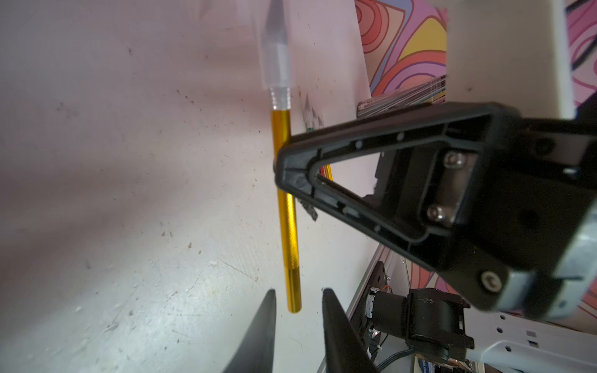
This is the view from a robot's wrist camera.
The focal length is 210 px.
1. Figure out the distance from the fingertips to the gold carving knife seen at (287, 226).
Looks like 0.032m.
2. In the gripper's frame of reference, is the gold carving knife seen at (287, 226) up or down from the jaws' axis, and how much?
Go 0.027m up.
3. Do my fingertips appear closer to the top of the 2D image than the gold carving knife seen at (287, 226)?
No.
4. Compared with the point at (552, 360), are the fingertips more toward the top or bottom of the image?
The fingertips are nearer the top of the image than the point at (552, 360).
